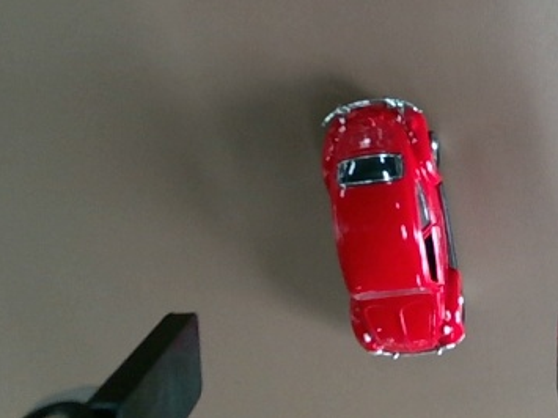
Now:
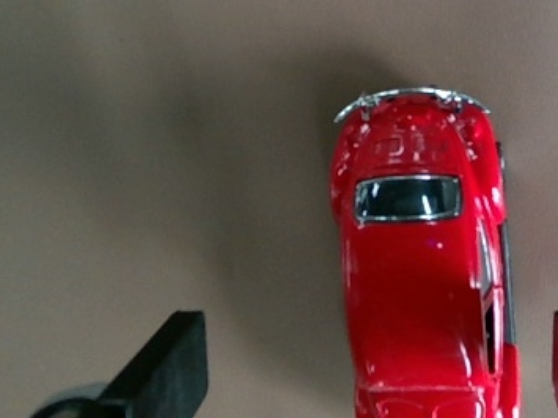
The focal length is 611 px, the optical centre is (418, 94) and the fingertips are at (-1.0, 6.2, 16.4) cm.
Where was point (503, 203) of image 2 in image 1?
[437, 170]
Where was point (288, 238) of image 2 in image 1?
[294, 203]
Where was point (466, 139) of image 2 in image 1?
[407, 130]
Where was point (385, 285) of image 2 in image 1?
[362, 228]
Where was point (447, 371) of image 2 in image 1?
[407, 282]
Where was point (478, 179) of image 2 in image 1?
[416, 156]
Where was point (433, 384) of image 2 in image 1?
[399, 291]
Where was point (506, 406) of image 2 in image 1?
[451, 309]
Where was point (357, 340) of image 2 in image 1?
[346, 266]
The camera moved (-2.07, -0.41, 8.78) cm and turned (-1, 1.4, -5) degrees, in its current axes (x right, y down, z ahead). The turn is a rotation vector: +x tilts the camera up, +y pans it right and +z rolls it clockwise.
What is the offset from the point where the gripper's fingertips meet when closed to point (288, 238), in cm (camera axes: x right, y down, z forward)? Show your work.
In image 1: (294, 203)
Lens distortion: small
Without the rotation = (294, 203) rotated by (1, -1.4, 5) degrees = (270, 181)
Parallax in y = 181 - 238 = -57 px
Pixels from centre = 181 - 94 = 87 px
Depth = (focal length · move down - pixels from centre · move ahead) / parallax = (611 · (-0.41) - 87 · 8.78) / (-57) = (-250.51 - 763.86) / (-57) = -1014.37 / (-57) = 17.8 cm
Right of the camera = (x - centre x) · depth / focal length = (288 - 418) · 17.8 / 611 = -3.8 cm
Down from the camera = (y - centre y) · depth / focal length = (238 - 94) · 17.8 / 611 = 4.2 cm
From the fingertips = (right, down, depth) - fingertips = (-3.8, 4.2, 17.8) - (-1.0, 6.2, 16.4) = (-2.8, -2.0, 1.4) cm
Between the fingers? no
